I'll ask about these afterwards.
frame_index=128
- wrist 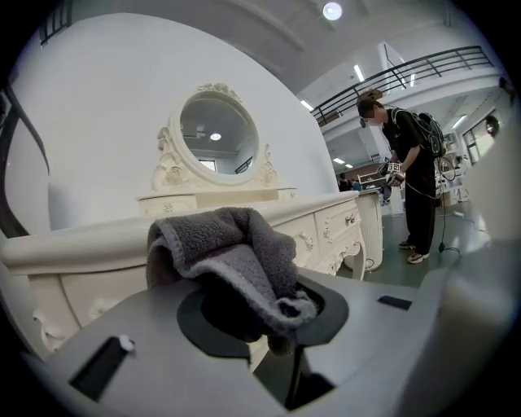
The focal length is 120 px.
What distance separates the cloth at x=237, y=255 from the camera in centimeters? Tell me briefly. Approximately 7 centimeters.
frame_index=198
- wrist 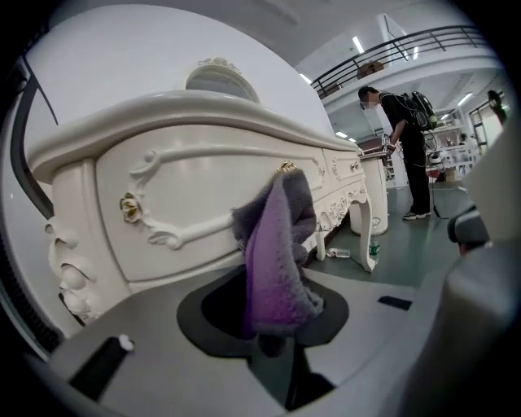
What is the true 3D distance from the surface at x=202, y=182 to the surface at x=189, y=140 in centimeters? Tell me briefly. 4 centimeters or so.
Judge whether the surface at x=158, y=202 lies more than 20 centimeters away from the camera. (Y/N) N.
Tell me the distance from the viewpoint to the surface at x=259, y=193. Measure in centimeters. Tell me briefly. I'd estimate 13 centimeters.
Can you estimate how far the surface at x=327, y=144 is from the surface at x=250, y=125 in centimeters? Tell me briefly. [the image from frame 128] The distance is about 388 centimeters.
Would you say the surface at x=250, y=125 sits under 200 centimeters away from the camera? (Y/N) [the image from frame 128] Y.
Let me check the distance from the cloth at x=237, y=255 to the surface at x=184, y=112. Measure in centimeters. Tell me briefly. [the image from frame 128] I'd say 76 centimeters.
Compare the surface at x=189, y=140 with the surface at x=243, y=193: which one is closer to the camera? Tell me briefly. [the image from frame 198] Looks like the surface at x=189, y=140.
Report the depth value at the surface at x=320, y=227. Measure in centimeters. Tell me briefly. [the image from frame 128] Close to 27 centimeters.
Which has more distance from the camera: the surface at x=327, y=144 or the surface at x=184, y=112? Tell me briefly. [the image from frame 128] It's the surface at x=327, y=144.
